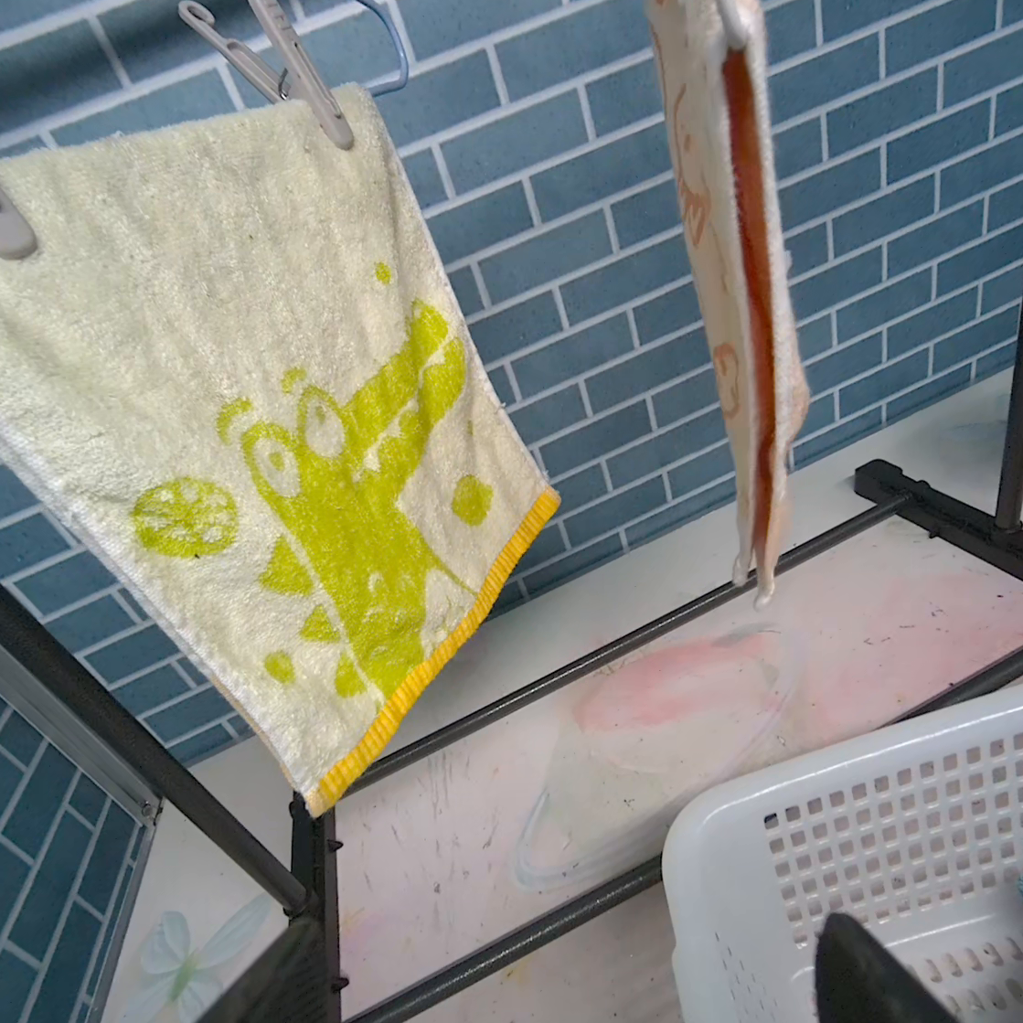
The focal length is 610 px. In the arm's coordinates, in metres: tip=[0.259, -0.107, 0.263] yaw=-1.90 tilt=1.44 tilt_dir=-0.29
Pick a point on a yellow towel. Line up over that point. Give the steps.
Yellow towel: pixel (184, 370)
Where the gripper would land: below the image
Error right in the image ≈ -0.127 m
Error up in the image ≈ 0.173 m
Image right, in the arm's axes = (cos(yaw), sin(yaw)) = (cos(-1.90), sin(-1.90)) = (-0.323, -0.946)
Image up, in the arm's axes = (-sin(yaw), cos(yaw)) = (0.946, -0.323)
Move = error right × image right + error up × image up = -0.127 × (-0.323, -0.946) + 0.173 × (0.946, -0.323) = (0.205, 0.064) m
Goal = tip + move = (0.259, -0.107) + (0.205, 0.064) = (0.464, -0.043) m
Distance to move = √(0.205² + 0.064²) = 0.215 m
Lined up already (within 0.02 m)? 0.215 ≥ 0.02, so no
